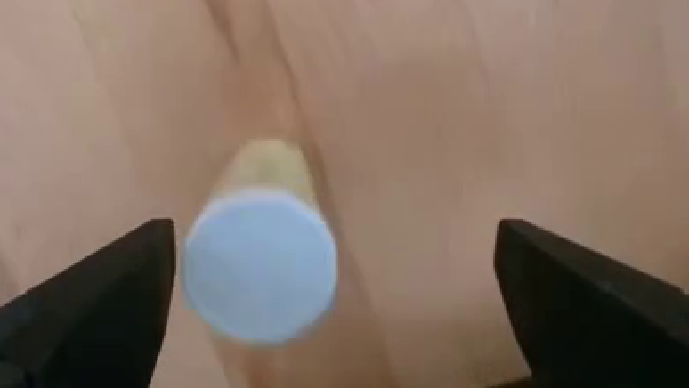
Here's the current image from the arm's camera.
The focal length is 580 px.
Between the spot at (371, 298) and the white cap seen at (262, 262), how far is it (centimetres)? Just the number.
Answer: 7.5
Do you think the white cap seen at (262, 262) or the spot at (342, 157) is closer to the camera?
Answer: white cap seen at (262, 262)
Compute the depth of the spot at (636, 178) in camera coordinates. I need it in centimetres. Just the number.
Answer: 16.1
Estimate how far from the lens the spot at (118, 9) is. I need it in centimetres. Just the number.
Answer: 13.8
